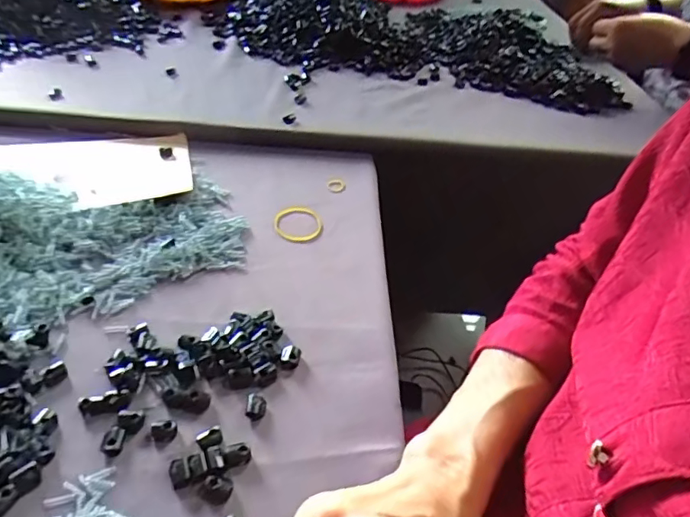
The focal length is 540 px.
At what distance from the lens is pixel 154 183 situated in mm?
612

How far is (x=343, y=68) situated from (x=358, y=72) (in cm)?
2.3

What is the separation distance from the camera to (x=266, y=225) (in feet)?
1.67

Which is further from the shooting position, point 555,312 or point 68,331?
point 68,331

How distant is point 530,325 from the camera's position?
34.3 cm

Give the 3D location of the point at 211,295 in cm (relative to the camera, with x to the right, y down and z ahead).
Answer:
(-10.7, 3.0, 43.0)

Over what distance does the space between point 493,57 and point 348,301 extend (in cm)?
55.0

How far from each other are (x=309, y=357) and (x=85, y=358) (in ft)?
0.51

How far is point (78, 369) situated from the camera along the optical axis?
1.183 feet

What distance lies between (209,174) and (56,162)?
18.1 cm

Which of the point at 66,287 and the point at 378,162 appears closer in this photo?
the point at 66,287

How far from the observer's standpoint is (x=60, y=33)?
0.77 metres

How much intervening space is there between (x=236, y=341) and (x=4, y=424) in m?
0.15

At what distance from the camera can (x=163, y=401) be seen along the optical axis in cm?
34.7

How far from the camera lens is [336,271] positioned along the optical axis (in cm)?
46.9

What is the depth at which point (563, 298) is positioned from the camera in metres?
0.35

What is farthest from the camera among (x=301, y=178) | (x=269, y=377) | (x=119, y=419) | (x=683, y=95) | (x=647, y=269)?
(x=683, y=95)

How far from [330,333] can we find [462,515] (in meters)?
0.18

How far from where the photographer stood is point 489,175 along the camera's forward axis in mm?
771

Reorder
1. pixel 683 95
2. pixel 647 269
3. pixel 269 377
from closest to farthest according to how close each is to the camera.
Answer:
pixel 647 269 → pixel 269 377 → pixel 683 95

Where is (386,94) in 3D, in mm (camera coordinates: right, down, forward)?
(55, -219, 717)

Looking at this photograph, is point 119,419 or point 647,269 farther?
point 119,419

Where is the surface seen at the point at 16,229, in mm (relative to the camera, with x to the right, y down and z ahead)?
(-267, -23, 436)
